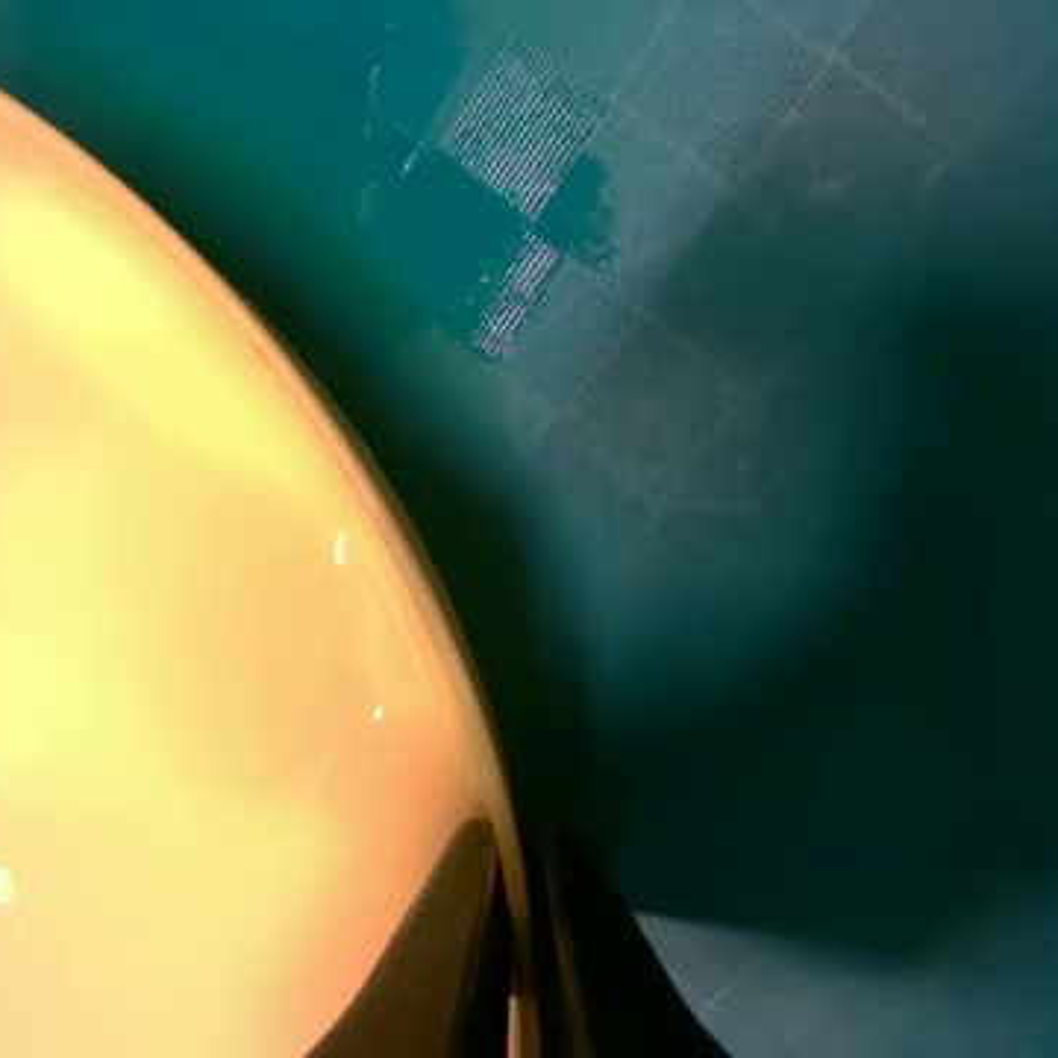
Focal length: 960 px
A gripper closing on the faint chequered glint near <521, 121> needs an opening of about 1.1 cm.
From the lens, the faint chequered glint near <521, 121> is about 8.5 cm away.
